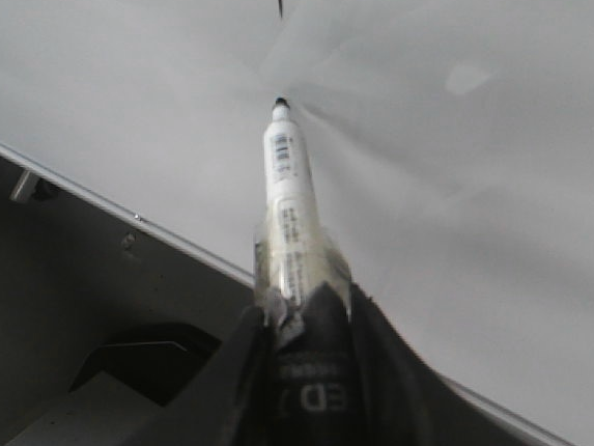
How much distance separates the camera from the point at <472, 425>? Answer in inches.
2.7

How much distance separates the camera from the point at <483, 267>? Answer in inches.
8.6

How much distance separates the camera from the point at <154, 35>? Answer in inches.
8.5

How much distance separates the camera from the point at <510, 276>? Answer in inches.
8.4

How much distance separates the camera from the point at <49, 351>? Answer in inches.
43.9

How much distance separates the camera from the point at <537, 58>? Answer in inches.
5.5

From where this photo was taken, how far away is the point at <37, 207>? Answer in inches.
46.1

